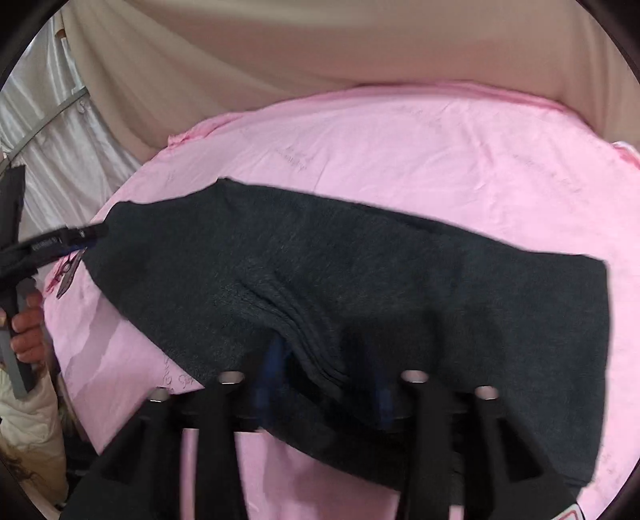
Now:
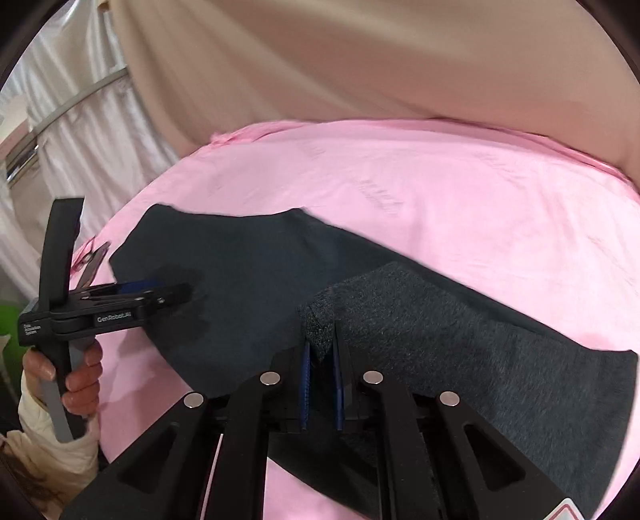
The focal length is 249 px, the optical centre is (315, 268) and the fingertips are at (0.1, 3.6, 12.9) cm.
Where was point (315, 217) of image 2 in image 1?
[235, 181]
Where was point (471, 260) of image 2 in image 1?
[371, 186]
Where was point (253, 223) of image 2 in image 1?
[190, 198]
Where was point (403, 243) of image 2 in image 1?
[307, 185]
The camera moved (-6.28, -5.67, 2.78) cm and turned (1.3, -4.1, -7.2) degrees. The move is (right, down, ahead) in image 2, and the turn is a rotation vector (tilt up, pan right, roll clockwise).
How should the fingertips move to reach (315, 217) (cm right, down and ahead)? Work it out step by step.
In image 1: (235, 181)
Lens distortion: too large to triangulate
Depth ≈ 27.1 cm
Right of the camera = (x − centre x) × depth / focal length = (315 − 315) × 27.1 / 249 = 0.0 cm
Down from the camera = (y − centre y) × depth / focal length = (217 − 268) × 27.1 / 249 = -5.6 cm
Offset = (right, down, depth) − fingertips = (0.0, -5.6, 27.1) − (0.1, 3.6, 12.9) = (-0.1, -9.2, 14.2) cm
Between the fingers? no
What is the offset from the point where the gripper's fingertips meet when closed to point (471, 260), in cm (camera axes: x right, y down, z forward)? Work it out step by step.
In image 1: (371, 186)
Lens distortion: too large to triangulate
Depth ≈ 19.3 cm
Right of the camera ≈ 14.1 cm
Down from the camera ≈ -0.7 cm
Offset = (right, down, depth) − fingertips = (14.1, -0.7, 19.3) − (0.1, 3.6, 12.9) = (14.0, -4.3, 6.4) cm
Between the fingers? no
